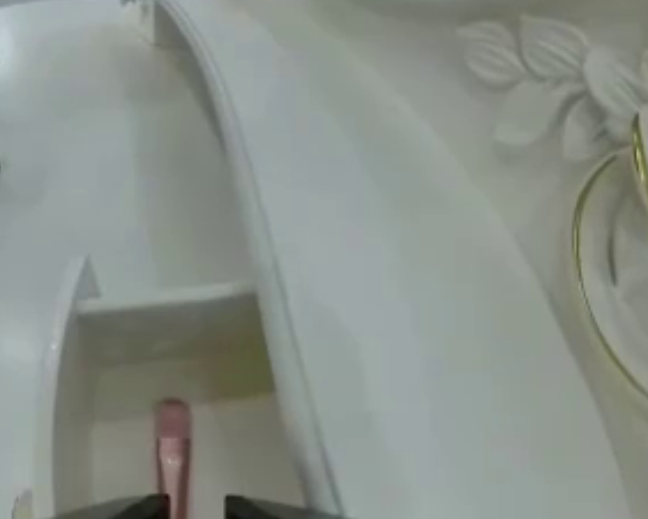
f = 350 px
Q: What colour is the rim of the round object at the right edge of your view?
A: The rim is gold.
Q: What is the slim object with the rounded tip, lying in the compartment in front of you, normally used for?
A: It looks like a makeup brush, which is normally used for applying cosmetics.
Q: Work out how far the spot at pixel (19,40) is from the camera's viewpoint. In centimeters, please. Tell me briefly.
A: Measured from the camera, the spot at pixel (19,40) is 29.7 centimetres away.
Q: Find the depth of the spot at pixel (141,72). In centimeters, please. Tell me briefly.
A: The spot at pixel (141,72) has a depth from the camera of 30.9 centimetres.
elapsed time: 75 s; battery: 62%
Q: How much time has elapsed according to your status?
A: 75 seconds
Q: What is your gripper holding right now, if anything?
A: Nothing that can be seen.
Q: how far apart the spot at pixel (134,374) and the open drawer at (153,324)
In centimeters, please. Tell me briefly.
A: The distance from the spot at pixel (134,374) to the open drawer at (153,324) is 3.4 centimetres.
